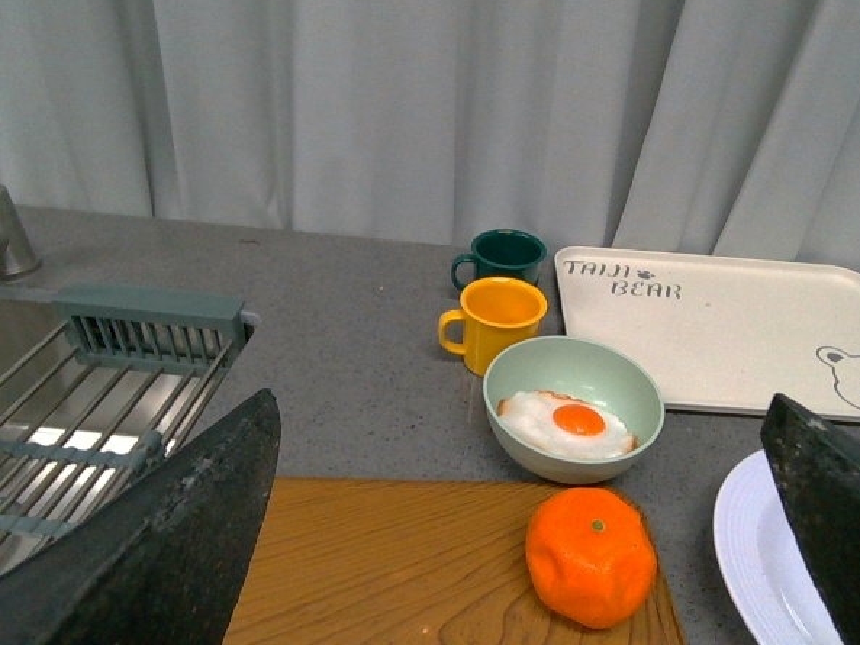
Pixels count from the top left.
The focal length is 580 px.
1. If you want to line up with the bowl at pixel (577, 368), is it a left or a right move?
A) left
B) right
B) right
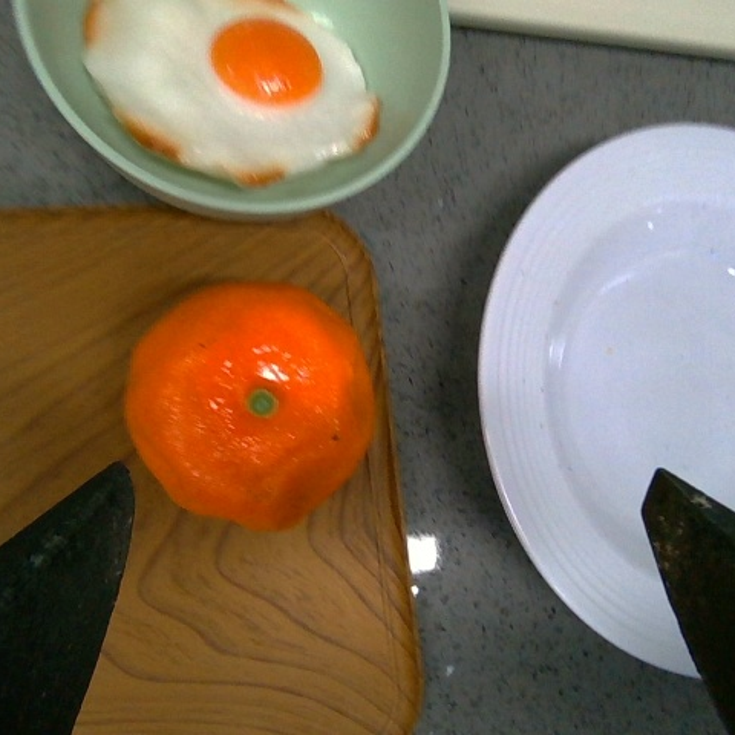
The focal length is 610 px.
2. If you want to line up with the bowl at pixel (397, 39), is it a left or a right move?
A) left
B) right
B) right
